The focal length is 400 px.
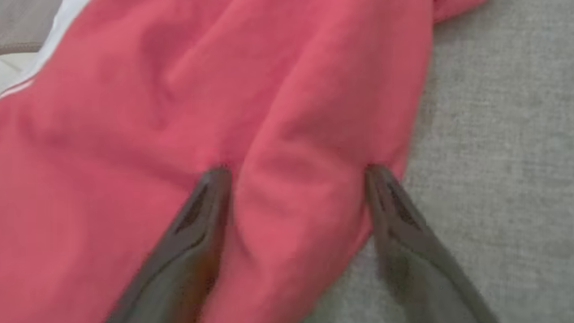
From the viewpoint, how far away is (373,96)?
10.0cm

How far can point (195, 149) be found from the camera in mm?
106

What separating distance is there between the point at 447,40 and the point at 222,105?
0.241 feet

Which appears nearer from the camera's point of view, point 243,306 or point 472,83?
point 243,306

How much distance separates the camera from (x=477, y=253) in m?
0.09

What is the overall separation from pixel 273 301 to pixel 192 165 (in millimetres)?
42

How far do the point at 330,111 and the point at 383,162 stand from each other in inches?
0.85

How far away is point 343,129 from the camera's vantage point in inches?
3.84

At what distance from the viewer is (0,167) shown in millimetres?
111

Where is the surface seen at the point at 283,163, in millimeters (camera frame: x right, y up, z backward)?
(-1, 0, -92)

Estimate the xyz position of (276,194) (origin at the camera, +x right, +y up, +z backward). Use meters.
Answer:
(-0.002, -0.007, -0.091)

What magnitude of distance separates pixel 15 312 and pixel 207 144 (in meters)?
0.06

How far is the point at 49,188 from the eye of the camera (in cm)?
10.5

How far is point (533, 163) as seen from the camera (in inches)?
3.93

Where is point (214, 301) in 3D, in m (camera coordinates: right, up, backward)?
(-0.015, -0.030, -0.086)

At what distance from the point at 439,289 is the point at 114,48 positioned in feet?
0.33

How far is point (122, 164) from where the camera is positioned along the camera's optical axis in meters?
0.11

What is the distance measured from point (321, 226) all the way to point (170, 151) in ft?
0.15

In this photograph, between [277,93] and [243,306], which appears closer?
[243,306]

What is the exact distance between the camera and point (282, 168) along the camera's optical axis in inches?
3.64
